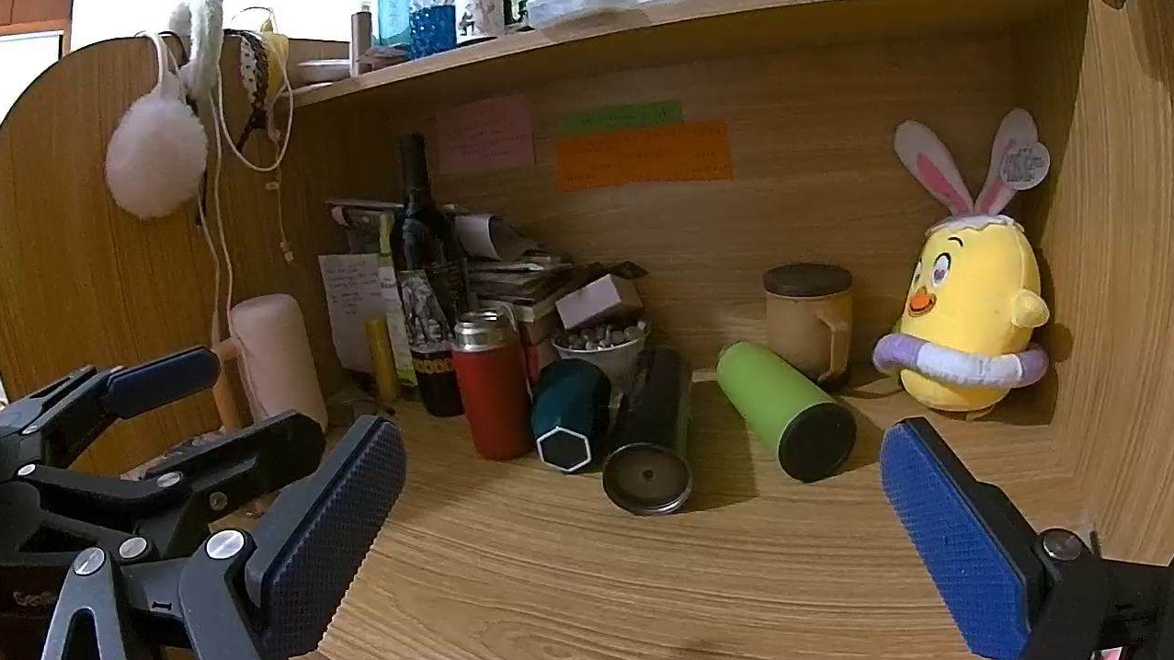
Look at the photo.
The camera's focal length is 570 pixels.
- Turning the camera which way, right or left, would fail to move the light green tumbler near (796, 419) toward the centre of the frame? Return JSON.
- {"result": "left"}
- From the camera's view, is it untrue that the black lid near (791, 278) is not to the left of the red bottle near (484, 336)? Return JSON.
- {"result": "no"}
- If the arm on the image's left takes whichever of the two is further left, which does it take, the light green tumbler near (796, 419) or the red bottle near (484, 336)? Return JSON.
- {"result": "the red bottle"}
